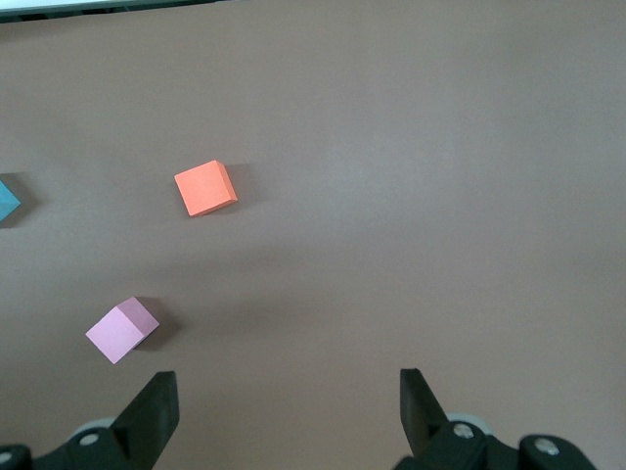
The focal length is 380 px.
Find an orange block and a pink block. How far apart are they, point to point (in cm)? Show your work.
Orange block: pixel (205, 188), depth ≈ 52.1 cm
Pink block: pixel (122, 329), depth ≈ 52.0 cm
Gap in the image plane ≈ 22.7 cm
Depth gap = 52.1 - 52.0 = 0.1 cm
Total distance = √(gap in the image plane² + depth gap²) = √(22.7² + 0.1²) = 22.7 cm
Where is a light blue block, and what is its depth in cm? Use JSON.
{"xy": [5, 202], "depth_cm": 55.0}
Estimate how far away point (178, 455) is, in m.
0.616
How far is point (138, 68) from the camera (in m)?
0.563
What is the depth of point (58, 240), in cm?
58.4
